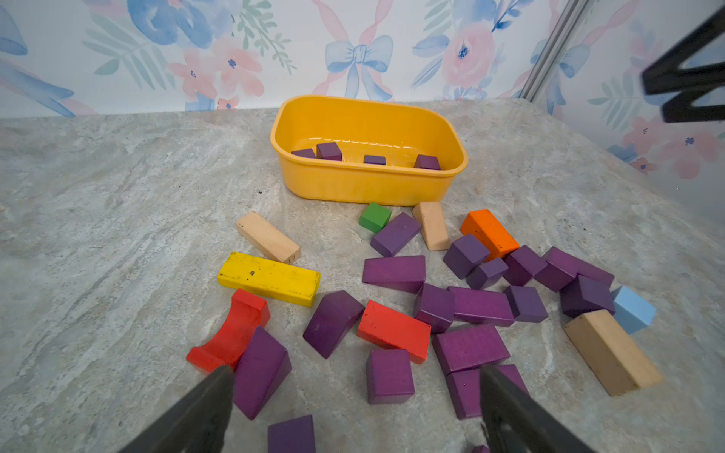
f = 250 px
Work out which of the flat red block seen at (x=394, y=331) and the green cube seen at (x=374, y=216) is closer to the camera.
Checking the flat red block seen at (x=394, y=331) against the green cube seen at (x=374, y=216), the one with less depth is the flat red block.
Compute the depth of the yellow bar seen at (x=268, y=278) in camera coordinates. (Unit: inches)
Measured from the camera, the yellow bar seen at (x=268, y=278) is 9.3 in away.
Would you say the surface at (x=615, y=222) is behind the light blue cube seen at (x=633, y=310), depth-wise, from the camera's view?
Yes
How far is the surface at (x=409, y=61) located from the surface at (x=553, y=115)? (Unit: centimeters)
The surface at (x=553, y=115) lies at a distance from the surface at (x=409, y=61) of about 43.0 cm.
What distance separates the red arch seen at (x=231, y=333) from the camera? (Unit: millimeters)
In this image, the depth of the red arch seen at (x=231, y=333) is roughly 205 mm.
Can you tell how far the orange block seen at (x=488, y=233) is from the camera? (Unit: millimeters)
The orange block seen at (x=488, y=233) lies at roughly 288 mm from the camera.
